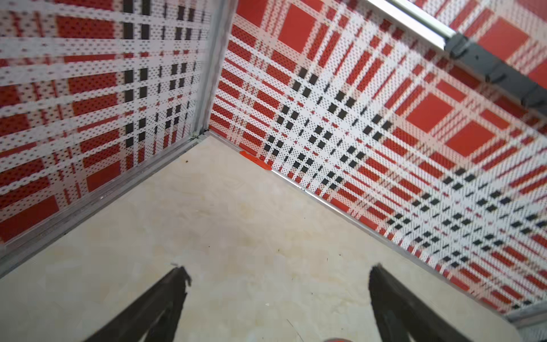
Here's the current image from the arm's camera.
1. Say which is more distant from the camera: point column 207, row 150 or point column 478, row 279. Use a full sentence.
Given point column 207, row 150 and point column 478, row 279, the farther one from the lens is point column 478, row 279.
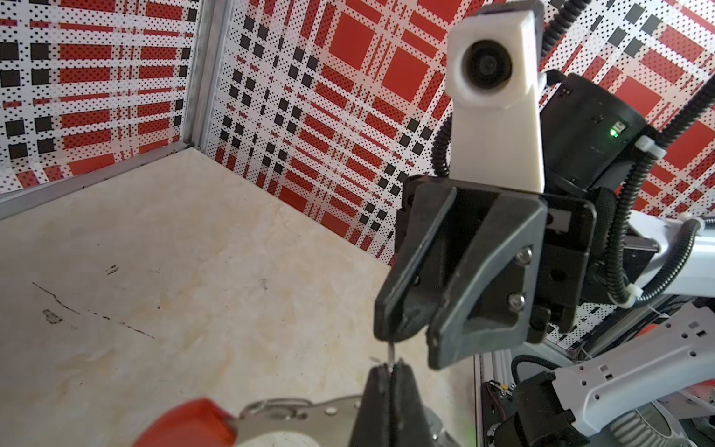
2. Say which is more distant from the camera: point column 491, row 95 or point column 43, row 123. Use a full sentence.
Given point column 491, row 95 and point column 43, row 123, the farther one from the lens is point column 43, row 123.
